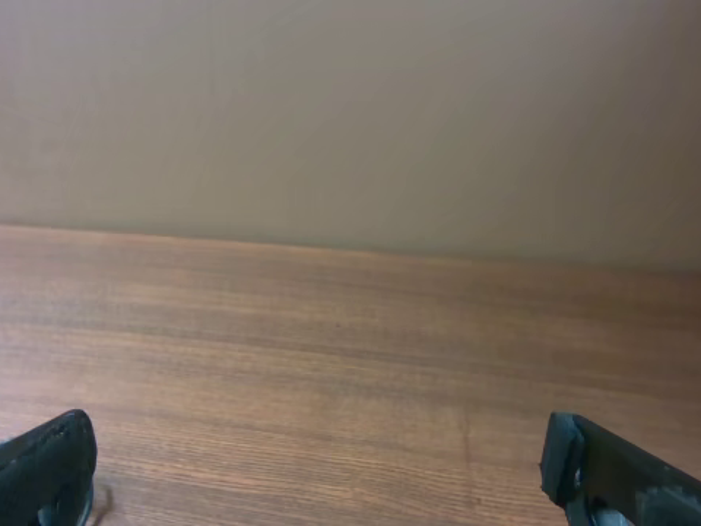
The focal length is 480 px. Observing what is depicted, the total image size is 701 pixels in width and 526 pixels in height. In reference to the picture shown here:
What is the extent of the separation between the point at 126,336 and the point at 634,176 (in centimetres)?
60.1

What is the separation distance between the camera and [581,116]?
1.843 ft

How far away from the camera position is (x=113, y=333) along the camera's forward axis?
435 millimetres

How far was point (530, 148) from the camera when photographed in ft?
1.906

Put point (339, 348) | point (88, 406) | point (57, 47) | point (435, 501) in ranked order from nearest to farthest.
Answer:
1. point (435, 501)
2. point (88, 406)
3. point (339, 348)
4. point (57, 47)

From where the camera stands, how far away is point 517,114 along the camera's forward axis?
56.5cm

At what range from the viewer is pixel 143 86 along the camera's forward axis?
0.572m

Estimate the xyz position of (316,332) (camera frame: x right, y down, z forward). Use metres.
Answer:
(-0.034, 0.067, 0.458)

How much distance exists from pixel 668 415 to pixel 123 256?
23.14 inches

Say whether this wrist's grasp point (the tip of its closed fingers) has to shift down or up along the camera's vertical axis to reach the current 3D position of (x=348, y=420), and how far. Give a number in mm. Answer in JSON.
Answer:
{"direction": "down", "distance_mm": 83}

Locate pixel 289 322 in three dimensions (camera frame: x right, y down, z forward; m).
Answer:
(-0.061, 0.059, 0.471)

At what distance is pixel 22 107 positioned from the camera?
59.1 cm

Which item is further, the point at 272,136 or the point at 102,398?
the point at 272,136

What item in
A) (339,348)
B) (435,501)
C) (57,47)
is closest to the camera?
(435,501)

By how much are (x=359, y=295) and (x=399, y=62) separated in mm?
272

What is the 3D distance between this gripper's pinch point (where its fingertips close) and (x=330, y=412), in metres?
0.277

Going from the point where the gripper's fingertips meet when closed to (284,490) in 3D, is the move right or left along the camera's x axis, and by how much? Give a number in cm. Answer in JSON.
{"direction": "left", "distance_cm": 3.7}

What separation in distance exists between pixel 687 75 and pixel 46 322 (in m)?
0.725

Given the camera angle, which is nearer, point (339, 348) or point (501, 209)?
point (339, 348)

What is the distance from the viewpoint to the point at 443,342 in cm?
45.5

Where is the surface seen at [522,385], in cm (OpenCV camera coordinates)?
(14.3, 10.2, 40.3)

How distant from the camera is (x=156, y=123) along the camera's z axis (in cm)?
59.2

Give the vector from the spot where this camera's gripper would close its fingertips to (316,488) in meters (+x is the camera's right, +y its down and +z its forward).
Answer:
(-0.017, 0.108, 0.204)

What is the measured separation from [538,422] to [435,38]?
411 mm

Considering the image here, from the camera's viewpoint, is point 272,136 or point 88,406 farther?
point 272,136

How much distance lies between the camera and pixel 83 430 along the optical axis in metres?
0.088

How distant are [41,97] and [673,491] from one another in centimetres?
72.3
